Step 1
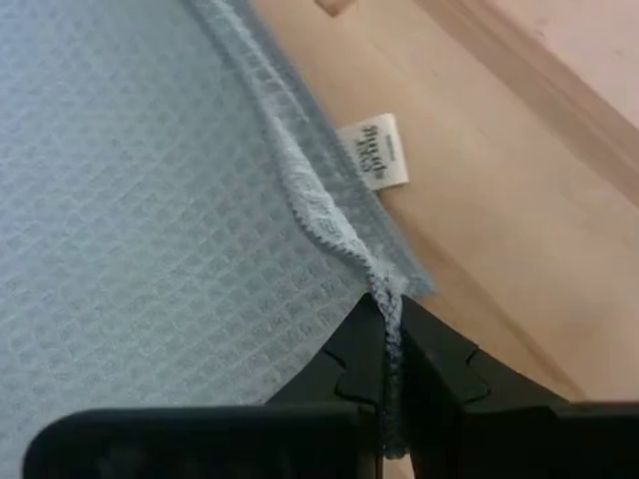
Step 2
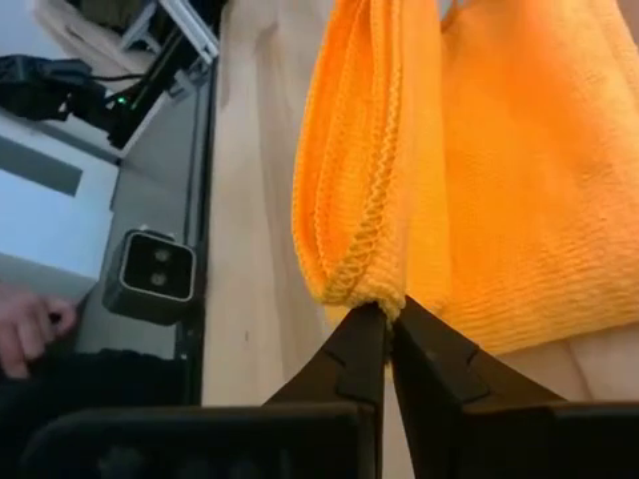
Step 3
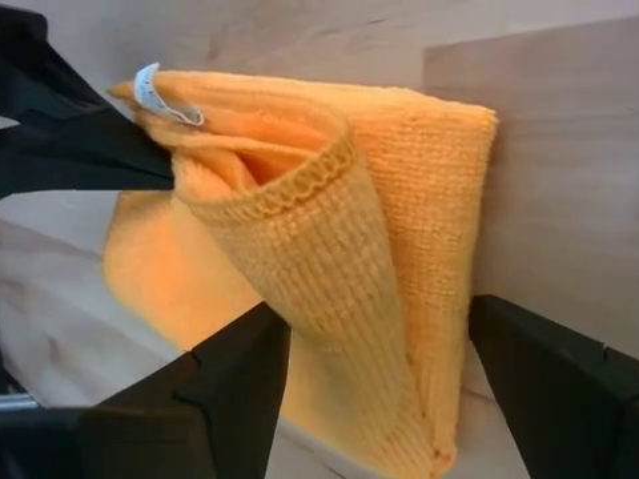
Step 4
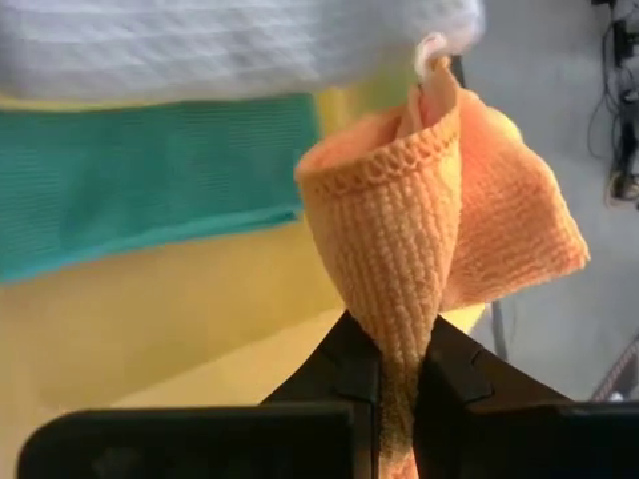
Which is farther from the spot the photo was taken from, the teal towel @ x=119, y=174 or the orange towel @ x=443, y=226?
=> The teal towel.
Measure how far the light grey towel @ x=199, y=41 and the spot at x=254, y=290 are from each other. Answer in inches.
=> 5.0 in.
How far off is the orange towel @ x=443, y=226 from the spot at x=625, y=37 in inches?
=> 105.0 in.
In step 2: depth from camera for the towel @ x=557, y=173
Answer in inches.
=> 4.7 in.
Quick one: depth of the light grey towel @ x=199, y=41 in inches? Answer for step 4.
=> 5.6 in.
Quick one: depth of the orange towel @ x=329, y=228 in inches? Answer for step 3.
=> 3.4 in.
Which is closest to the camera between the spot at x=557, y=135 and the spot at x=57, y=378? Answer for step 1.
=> The spot at x=557, y=135.
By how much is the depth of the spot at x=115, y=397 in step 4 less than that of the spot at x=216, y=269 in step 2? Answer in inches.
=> 3.4 in.
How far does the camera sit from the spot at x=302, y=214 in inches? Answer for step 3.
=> 3.4 in.
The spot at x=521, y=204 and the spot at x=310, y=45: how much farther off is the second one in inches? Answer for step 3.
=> 1.0 in.
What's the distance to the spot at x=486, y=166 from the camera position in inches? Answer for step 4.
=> 4.0 in.
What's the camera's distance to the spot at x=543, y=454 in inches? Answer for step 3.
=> 3.0 in.
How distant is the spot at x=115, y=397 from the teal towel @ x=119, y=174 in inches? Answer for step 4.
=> 3.9 in.
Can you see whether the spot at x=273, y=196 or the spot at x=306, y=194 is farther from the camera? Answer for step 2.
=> The spot at x=273, y=196.
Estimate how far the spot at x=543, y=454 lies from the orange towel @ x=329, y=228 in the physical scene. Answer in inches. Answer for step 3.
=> 2.3 in.
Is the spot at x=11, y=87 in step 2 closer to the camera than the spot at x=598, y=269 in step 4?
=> Yes.
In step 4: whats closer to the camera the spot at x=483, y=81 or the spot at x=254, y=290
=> The spot at x=254, y=290.
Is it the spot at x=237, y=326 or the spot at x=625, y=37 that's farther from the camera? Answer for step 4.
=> The spot at x=625, y=37.
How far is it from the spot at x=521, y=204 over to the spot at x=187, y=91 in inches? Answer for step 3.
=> 3.5 in.
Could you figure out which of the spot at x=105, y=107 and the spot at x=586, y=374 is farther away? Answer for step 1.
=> The spot at x=105, y=107.
